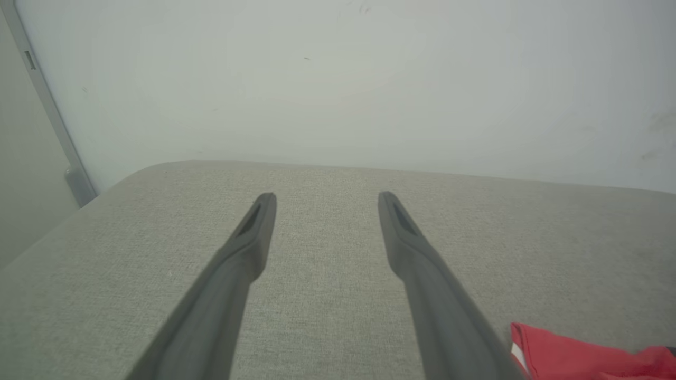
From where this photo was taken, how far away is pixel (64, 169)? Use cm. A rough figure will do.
Approx. 66 cm.
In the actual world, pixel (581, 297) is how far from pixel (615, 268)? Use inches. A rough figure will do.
Approx. 3 in.
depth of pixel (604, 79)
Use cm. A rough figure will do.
Approx. 52 cm.
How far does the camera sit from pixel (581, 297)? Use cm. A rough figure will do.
Approx. 24 cm.
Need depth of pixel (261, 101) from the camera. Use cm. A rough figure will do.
Approx. 58 cm.
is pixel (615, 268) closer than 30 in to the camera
Yes.
